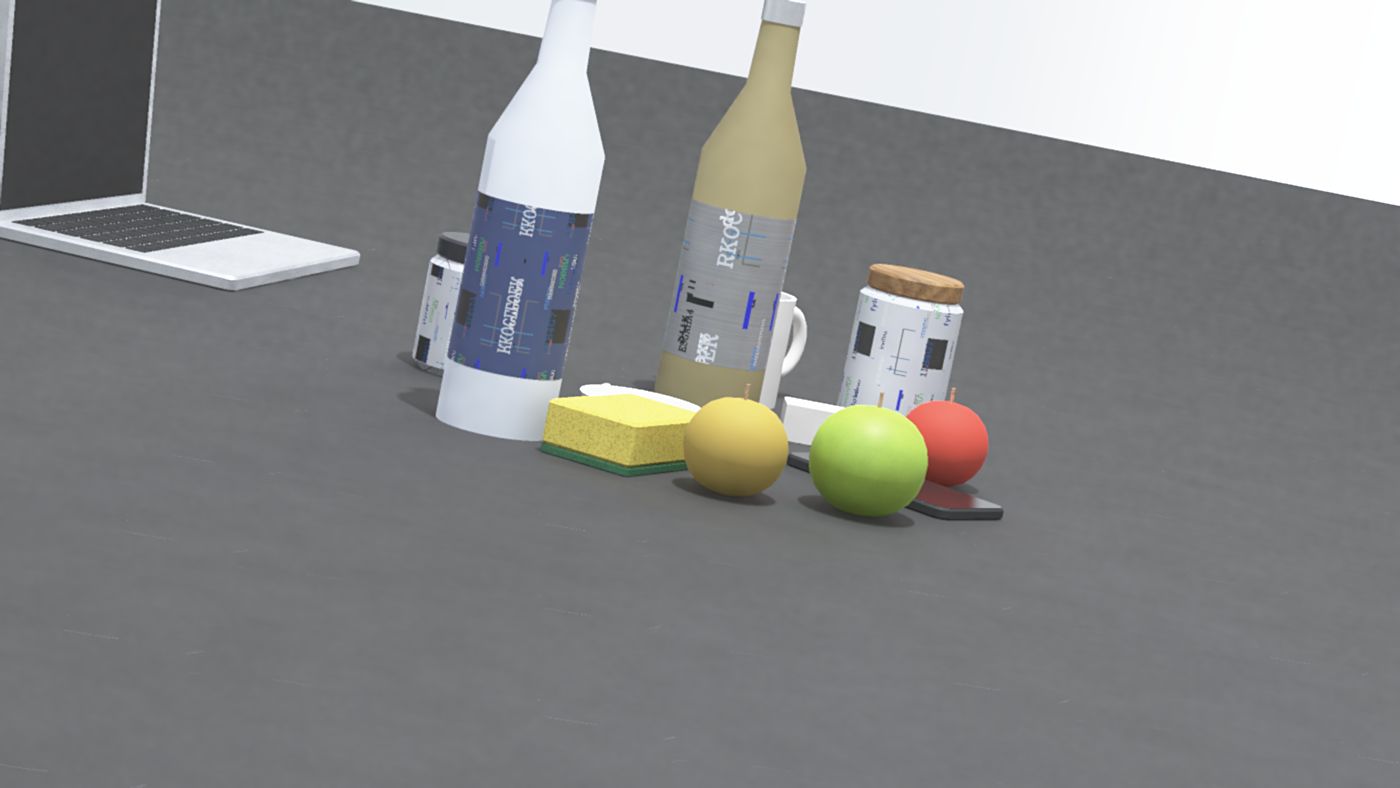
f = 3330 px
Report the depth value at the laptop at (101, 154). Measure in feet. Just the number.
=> 9.0
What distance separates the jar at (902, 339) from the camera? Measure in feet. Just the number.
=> 7.8
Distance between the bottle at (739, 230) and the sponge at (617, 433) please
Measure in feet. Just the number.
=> 1.0
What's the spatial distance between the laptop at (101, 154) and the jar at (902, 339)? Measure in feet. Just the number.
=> 2.5
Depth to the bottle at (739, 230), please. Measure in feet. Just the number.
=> 7.7
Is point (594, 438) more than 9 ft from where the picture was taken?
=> no
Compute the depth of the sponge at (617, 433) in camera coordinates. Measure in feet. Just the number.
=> 6.8
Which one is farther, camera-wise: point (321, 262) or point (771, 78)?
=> point (321, 262)
